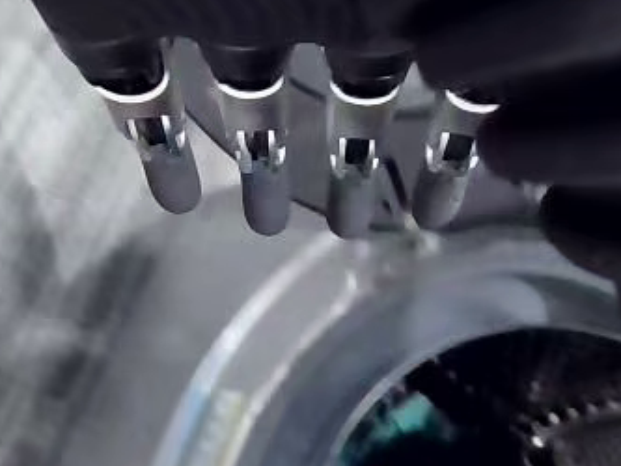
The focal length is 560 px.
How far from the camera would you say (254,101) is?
137 mm

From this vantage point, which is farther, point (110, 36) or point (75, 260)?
point (75, 260)

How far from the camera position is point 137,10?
0.291ft

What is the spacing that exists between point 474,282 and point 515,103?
11.91 inches

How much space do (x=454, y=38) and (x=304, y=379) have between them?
1.183ft

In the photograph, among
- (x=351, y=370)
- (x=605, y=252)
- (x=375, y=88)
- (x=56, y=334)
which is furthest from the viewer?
(x=56, y=334)

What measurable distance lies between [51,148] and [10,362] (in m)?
0.208

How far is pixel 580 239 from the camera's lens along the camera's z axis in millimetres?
71

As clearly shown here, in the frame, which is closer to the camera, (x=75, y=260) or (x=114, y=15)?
(x=114, y=15)

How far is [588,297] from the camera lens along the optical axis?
1.012 feet

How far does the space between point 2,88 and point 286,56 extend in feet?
1.758

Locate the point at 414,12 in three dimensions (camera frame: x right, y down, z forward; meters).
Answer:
(0.012, -0.025, 0.067)

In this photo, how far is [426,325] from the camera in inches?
15.02

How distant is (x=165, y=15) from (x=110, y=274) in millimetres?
562

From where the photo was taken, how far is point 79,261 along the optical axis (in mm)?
596

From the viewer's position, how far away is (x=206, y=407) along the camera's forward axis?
1.440 feet

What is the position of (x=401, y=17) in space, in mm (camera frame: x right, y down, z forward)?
(11, -25, 68)

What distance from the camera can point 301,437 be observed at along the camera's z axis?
387mm

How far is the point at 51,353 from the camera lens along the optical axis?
22.28 inches

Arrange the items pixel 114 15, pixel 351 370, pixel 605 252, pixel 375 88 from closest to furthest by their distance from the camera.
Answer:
pixel 605 252, pixel 114 15, pixel 375 88, pixel 351 370

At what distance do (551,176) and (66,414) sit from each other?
0.595 meters

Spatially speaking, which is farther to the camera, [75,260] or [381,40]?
[75,260]

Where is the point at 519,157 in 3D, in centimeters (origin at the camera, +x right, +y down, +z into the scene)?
(2.7, -1.0, 7.1)
